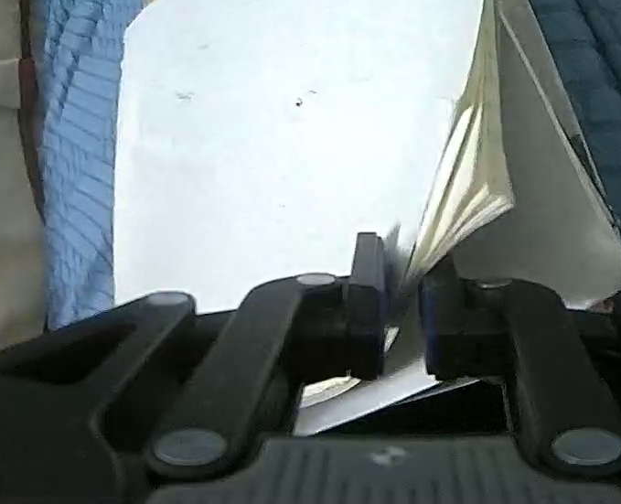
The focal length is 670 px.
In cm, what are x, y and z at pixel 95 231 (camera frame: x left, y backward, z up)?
(12.1, -37.2, 0.7)

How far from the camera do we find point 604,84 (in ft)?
0.614

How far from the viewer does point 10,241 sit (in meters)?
0.426

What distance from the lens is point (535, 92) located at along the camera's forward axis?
0.462 feet

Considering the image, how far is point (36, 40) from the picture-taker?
1.607ft

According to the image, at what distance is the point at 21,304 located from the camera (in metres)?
0.412

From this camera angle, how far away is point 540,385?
0.228ft

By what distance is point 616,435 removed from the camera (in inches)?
2.34

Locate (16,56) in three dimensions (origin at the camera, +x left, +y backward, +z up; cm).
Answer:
(23.3, -48.0, 13.9)

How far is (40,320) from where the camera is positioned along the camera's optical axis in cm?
41.6

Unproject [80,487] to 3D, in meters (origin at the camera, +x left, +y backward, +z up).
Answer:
(0.020, -0.056, -0.022)

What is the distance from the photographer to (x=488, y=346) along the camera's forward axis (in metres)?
0.091
